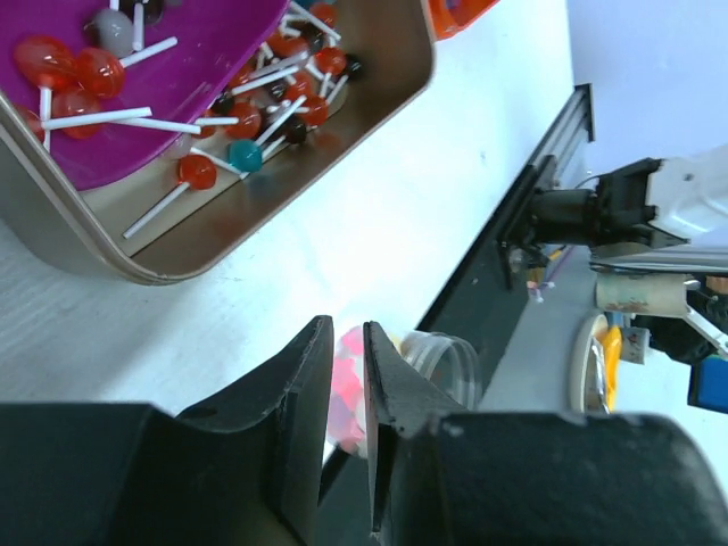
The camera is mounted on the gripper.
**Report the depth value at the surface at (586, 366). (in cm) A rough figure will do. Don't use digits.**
seventy-two centimetres

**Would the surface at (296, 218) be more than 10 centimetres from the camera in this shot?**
yes

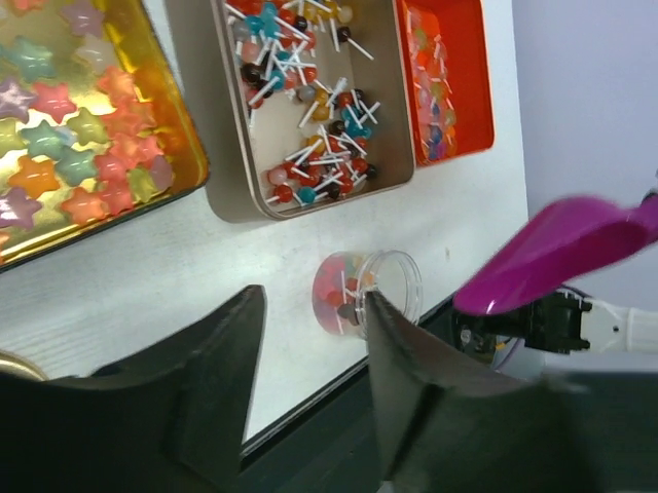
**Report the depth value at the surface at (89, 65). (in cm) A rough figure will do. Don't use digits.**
twenty-two centimetres

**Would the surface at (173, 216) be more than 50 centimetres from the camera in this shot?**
no

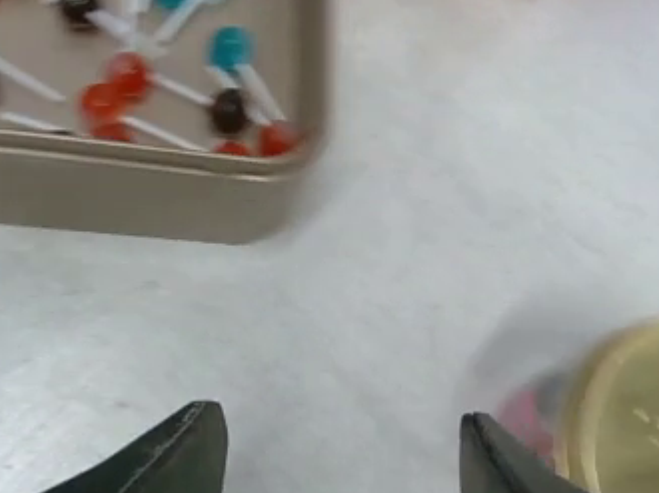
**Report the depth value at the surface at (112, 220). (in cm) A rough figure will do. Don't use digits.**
twenty-four centimetres

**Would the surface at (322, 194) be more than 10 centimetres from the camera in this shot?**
yes

